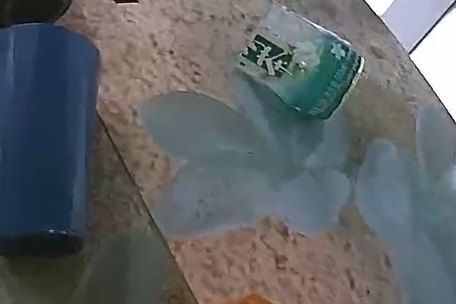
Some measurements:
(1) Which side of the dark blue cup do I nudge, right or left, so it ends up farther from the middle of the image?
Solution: right
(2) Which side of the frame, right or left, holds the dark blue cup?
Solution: left
